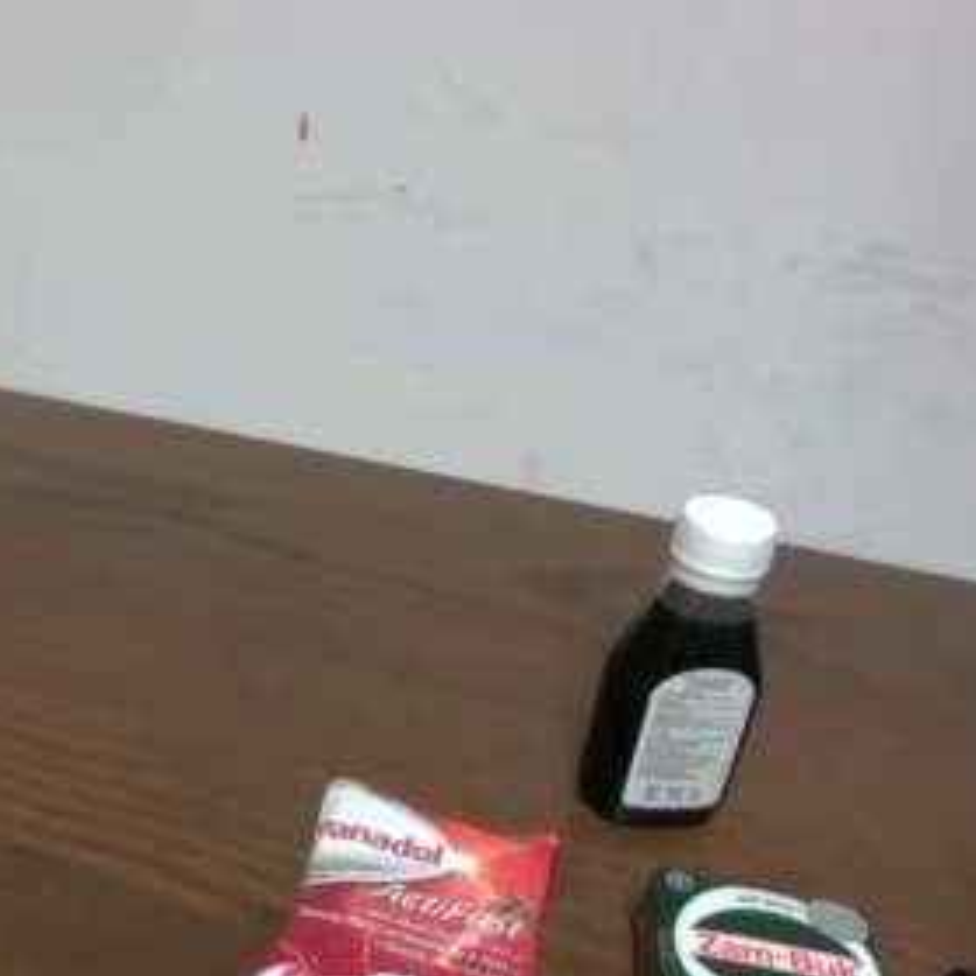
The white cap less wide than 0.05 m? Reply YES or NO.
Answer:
YES
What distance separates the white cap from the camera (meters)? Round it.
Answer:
0.34 m
